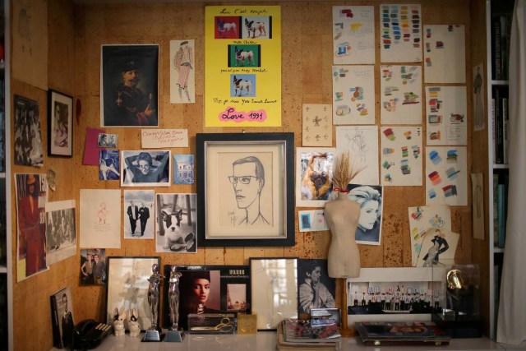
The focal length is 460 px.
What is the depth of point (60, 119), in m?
2.219
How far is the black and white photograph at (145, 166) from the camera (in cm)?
240.0
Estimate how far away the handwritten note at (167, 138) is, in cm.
239.5
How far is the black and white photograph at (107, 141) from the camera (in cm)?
240.0
